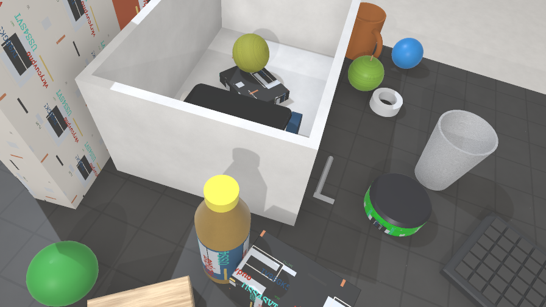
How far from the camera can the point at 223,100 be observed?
506mm

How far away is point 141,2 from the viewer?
0.654 m

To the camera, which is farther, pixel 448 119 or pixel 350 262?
pixel 448 119

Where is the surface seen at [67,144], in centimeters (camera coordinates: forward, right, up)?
(41.8, -23.8, 1.1)

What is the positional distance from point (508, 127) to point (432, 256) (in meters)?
0.313

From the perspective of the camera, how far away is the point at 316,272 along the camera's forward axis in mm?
371

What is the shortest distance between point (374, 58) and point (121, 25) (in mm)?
463

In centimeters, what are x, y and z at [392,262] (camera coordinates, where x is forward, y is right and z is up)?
(46.3, 15.3, -14.0)

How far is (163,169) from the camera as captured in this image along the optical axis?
0.466 meters

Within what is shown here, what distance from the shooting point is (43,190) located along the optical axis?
0.443 m

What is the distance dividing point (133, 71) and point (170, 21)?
105 mm

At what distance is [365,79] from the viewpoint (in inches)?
24.00

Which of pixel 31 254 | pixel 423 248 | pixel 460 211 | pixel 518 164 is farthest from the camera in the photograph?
pixel 518 164

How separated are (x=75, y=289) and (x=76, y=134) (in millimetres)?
176

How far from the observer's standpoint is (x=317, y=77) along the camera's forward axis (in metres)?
0.657

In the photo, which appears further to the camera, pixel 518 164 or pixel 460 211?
pixel 518 164

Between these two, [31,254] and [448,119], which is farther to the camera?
[448,119]

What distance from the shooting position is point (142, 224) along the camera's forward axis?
463mm

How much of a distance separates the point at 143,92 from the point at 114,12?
148 mm

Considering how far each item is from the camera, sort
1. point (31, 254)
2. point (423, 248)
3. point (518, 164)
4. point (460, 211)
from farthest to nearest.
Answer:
point (518, 164) → point (460, 211) → point (423, 248) → point (31, 254)

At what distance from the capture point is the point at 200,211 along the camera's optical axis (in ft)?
1.086

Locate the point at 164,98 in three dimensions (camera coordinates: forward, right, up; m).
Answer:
(0.366, -0.111, 0.056)

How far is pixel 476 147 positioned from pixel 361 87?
0.690 ft
